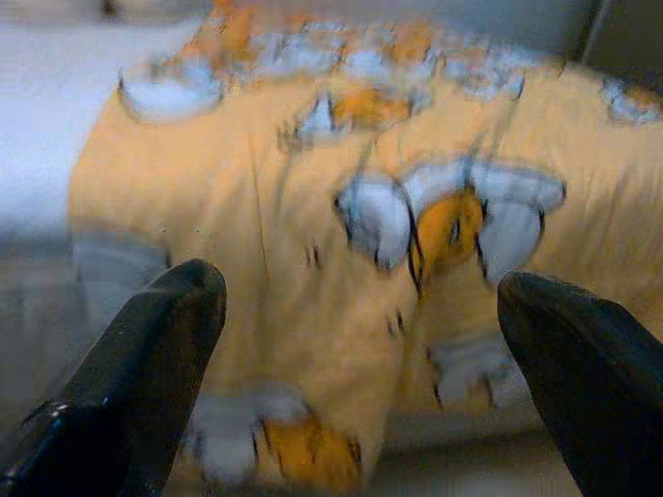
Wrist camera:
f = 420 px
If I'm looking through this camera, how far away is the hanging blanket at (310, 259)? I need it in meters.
0.469 m
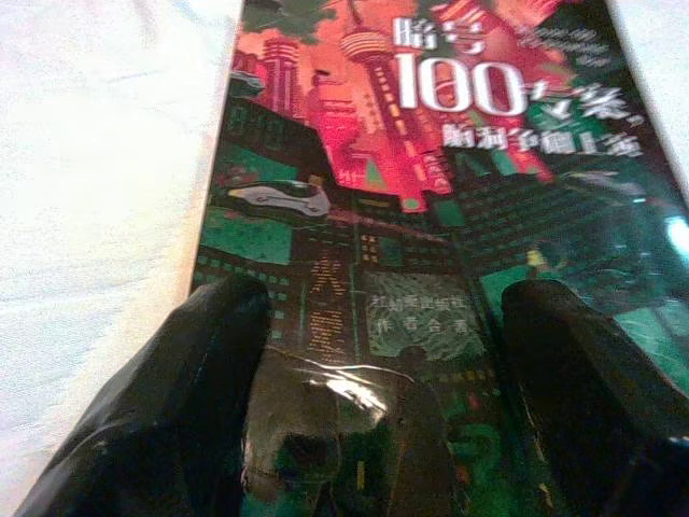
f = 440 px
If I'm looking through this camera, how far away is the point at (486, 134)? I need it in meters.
0.132 m
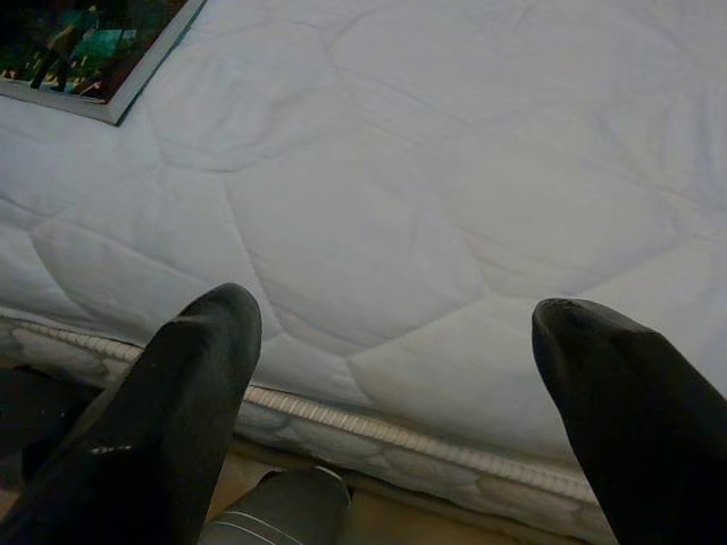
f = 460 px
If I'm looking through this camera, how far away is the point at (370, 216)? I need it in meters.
0.245 m
